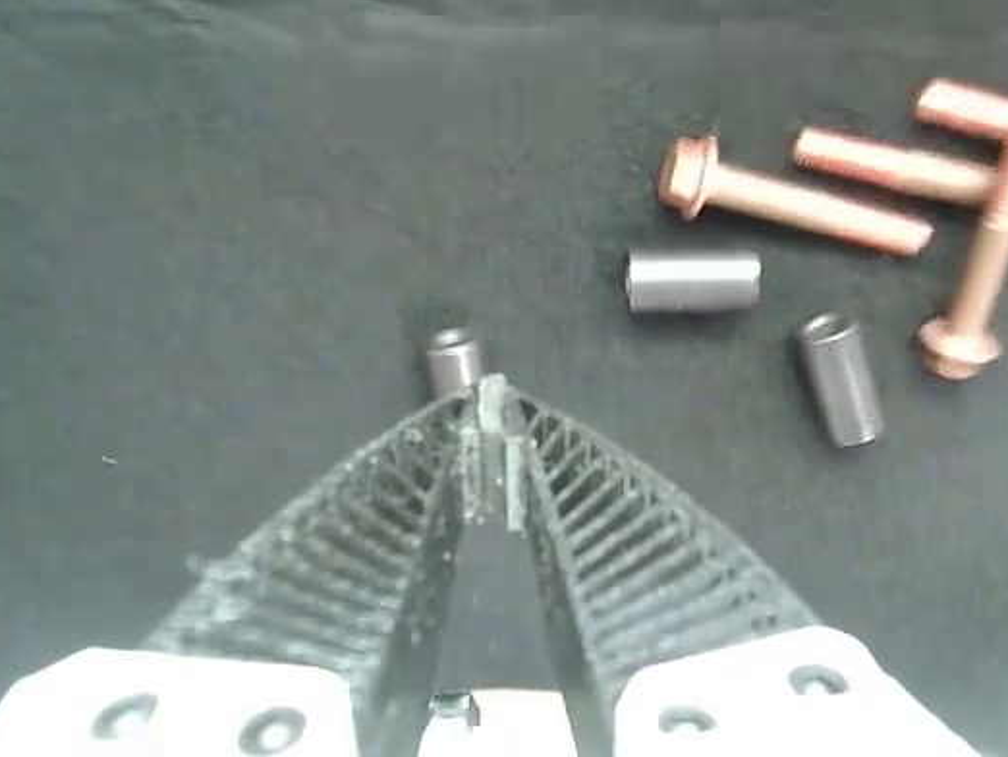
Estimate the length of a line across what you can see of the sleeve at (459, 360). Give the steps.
Physical size ≈ 1.5 cm
Opposite edges: (425, 364), (480, 358)
Apparent size = √((480 − 425)² + (364 − 358)²) = 55 px
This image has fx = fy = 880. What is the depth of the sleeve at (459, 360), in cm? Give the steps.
Depth = focal length × physical size ÷ apparent size = 880 × 1.5 ÷ 55 = 24.0 cm
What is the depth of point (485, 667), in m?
0.263
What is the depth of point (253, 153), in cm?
22.4
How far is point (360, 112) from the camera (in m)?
0.222
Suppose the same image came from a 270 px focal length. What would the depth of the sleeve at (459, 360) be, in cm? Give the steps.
Depth = focal length × physical size ÷ apparent size = 270 × 1.5 ÷ 55 = 7.4 cm
